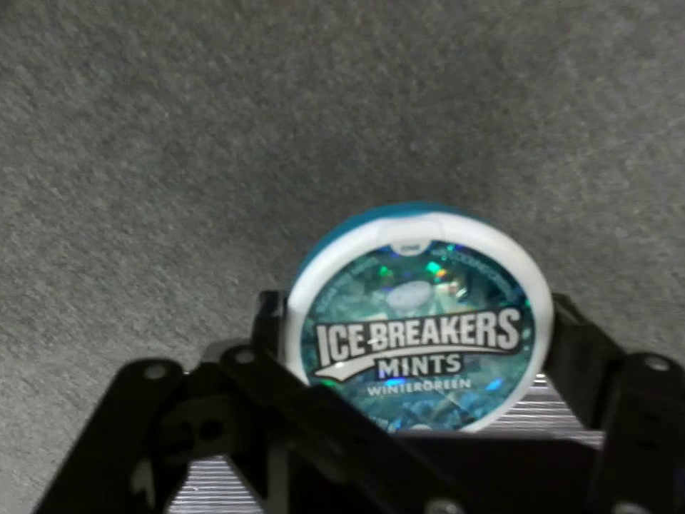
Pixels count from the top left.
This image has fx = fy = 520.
Camera-to-point at 407,253 range? No need to be exact. Spell it out.
fourteen centimetres
From the camera's viewpoint, is the point at 588,325 closer in than the point at 660,385? Answer yes or no.
no
Give me the range from the camera to the point at 431,200. No need to be exact. Spell it out.
twenty centimetres
How far into the scene is the point at 465,397, counting from the camera? No need to be exact. Spell it out.
sixteen centimetres
Based on this photo, what's the distance between the point at 407,253 and the point at 588,325? No need to be exact. Spell it out.
five centimetres
The point at 477,47 — depth? No need to be exact. Spell it out.
eighteen centimetres
Compute the depth of the point at 95,61 in camera coordinates. No need to be exact. Spell it out.
seventeen centimetres
